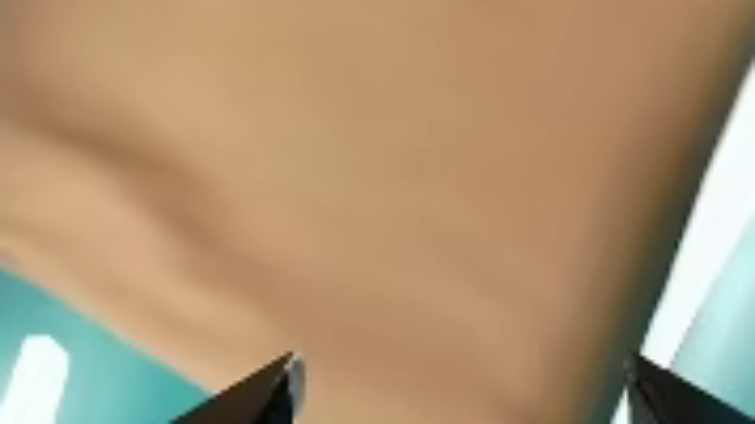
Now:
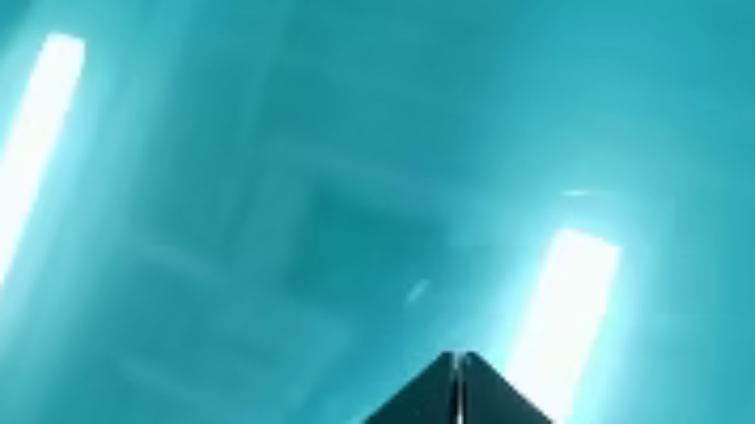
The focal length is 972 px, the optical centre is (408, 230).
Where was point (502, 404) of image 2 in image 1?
on the gripper
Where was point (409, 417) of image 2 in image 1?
on the gripper
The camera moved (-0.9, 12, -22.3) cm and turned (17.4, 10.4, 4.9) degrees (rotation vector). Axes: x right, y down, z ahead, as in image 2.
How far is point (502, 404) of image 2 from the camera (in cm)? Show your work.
Match in image 1: it moves with the camera, so can't triangulate
Depth ~ 14.1 cm
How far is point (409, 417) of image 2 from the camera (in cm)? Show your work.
Match in image 1: it moves with the camera, so can't triangulate
Depth ~ 13.7 cm
